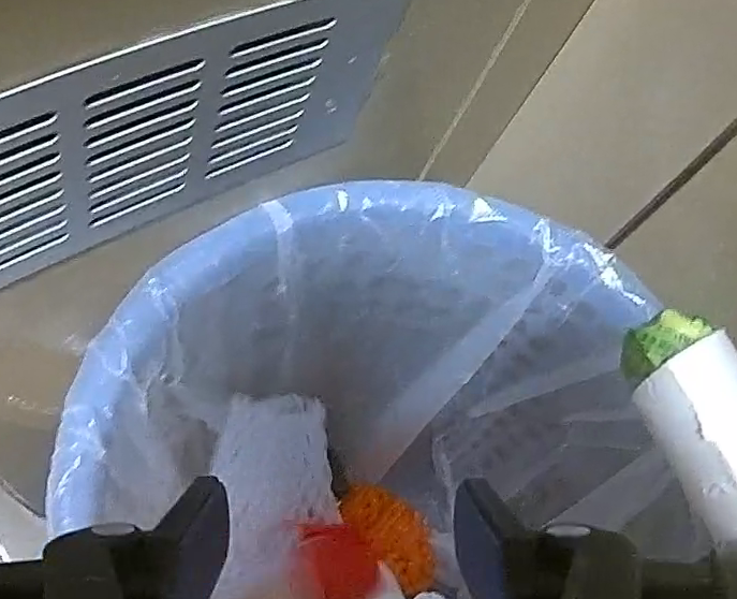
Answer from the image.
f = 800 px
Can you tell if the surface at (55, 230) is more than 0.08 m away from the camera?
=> Yes
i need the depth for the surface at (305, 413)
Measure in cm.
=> 36.1 cm
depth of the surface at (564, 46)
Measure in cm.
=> 29.9 cm
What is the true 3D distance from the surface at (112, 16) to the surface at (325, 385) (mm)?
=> 232 mm
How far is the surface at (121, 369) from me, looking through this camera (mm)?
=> 232 mm
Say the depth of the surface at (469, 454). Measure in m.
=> 0.377 m
